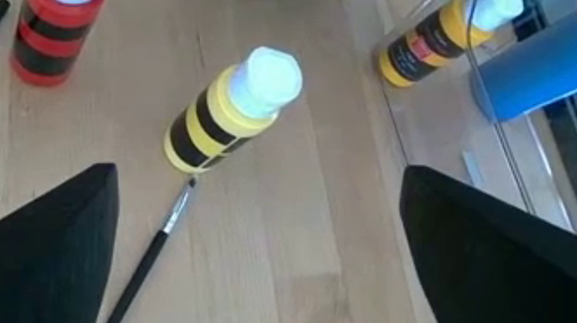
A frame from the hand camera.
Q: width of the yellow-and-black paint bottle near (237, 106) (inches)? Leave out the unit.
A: 1.2
